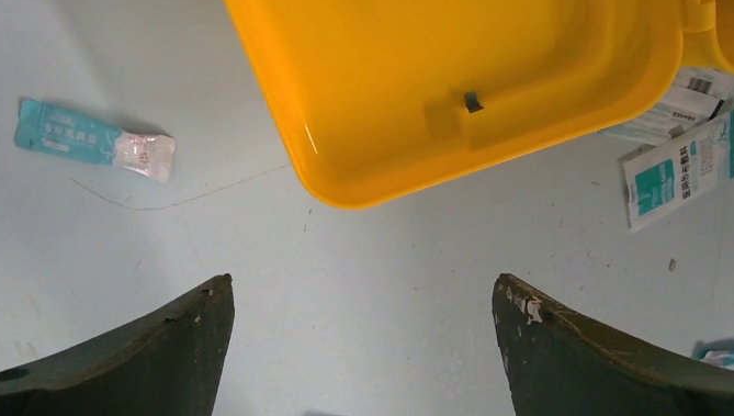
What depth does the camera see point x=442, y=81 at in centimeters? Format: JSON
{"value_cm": 20.4}

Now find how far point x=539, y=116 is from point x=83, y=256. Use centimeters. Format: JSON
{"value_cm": 24.7}

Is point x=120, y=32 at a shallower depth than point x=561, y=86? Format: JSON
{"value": false}

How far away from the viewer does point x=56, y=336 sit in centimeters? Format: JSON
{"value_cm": 26.9}

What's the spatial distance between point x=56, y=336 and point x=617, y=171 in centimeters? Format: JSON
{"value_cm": 38.1}

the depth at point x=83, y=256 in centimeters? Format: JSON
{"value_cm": 26.0}

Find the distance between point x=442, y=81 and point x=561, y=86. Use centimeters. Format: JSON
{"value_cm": 4.9}

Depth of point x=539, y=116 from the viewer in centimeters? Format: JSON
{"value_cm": 20.0}

